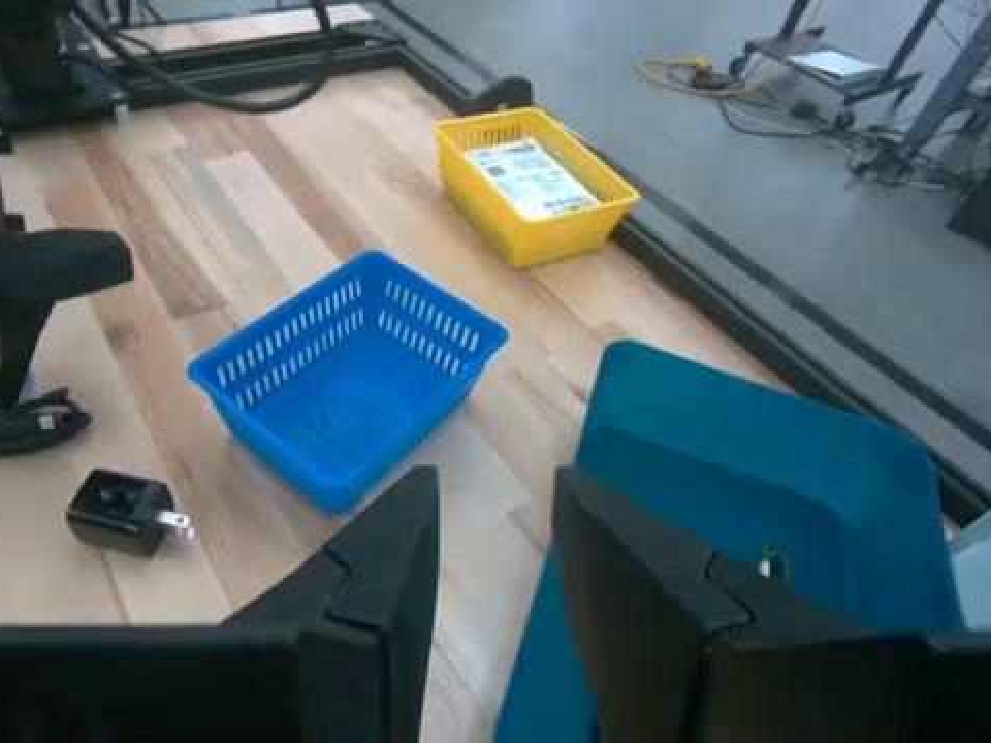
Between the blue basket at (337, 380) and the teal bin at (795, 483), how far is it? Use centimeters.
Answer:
About 29.6 centimeters
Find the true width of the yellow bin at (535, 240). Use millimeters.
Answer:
About 165 millimeters
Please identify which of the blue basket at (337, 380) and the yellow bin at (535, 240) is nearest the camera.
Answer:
The blue basket
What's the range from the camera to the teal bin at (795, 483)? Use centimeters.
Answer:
About 41.7 centimeters
